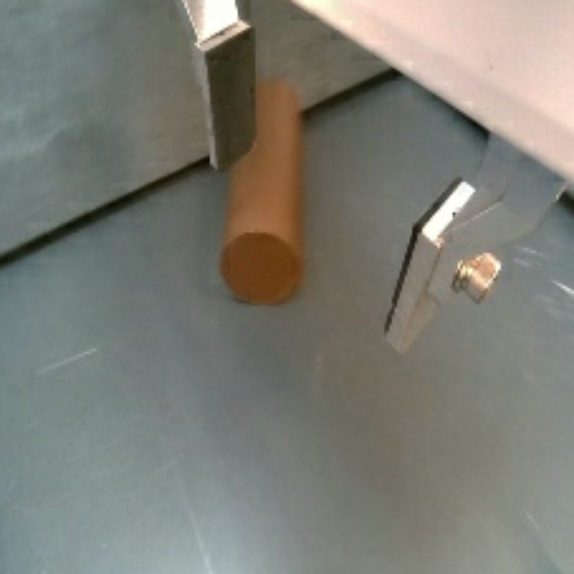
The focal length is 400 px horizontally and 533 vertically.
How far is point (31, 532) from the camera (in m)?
0.158
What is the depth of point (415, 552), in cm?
15.2
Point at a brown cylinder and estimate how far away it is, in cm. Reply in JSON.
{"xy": [261, 249], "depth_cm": 18.6}
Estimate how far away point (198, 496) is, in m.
0.164
